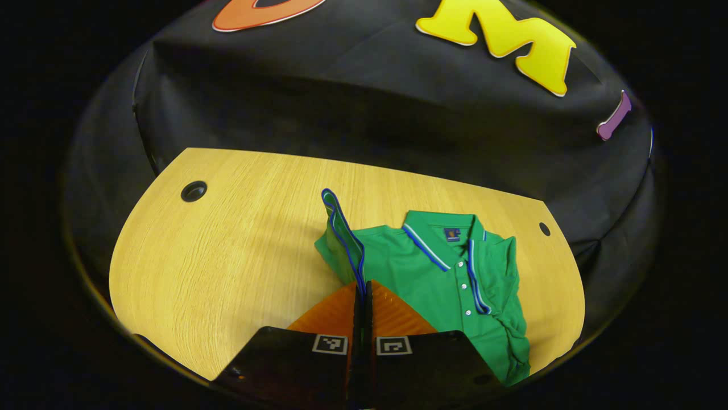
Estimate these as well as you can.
Question: Compute the depth of the small dark label seen at <453, 233> in camera coordinates.
Answer: 25.0 centimeters

Question: How far are the counter seen at <227, 250> and the surface at <367, 228> from each other?
Answer: 19.4 centimeters

Question: Which one's nearer, the surface at <508, 261> or the counter seen at <227, 250>?
Answer: The counter seen at <227, 250>

